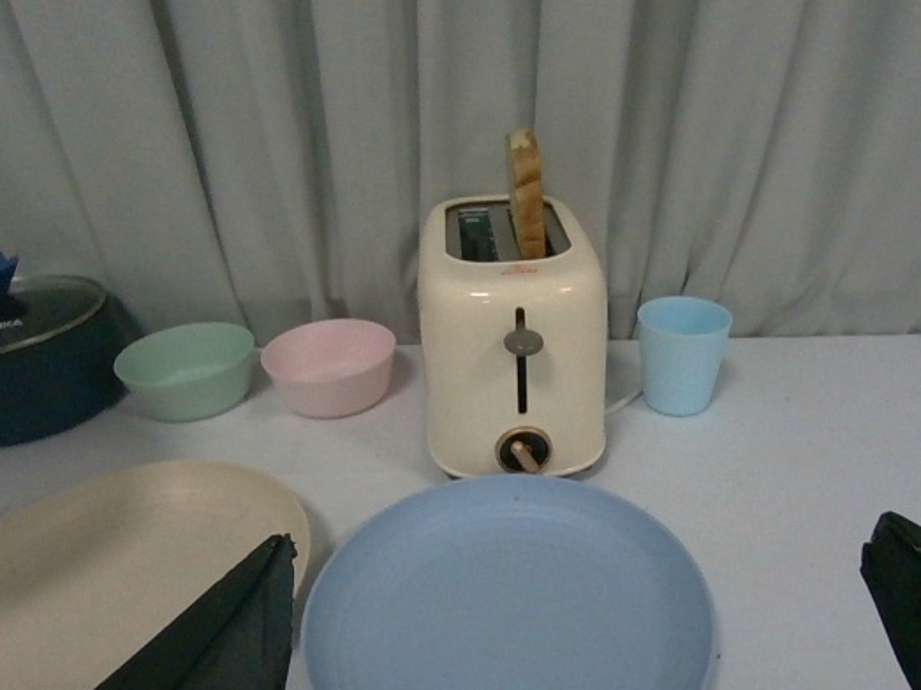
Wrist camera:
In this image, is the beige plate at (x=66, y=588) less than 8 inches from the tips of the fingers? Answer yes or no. No
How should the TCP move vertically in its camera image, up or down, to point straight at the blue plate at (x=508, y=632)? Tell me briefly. Looks like down.
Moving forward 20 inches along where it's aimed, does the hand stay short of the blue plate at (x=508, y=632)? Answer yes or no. No
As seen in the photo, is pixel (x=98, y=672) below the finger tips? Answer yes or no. Yes.
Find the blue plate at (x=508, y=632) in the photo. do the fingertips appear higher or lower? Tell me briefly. In the photo, the fingertips appear higher than the blue plate at (x=508, y=632).
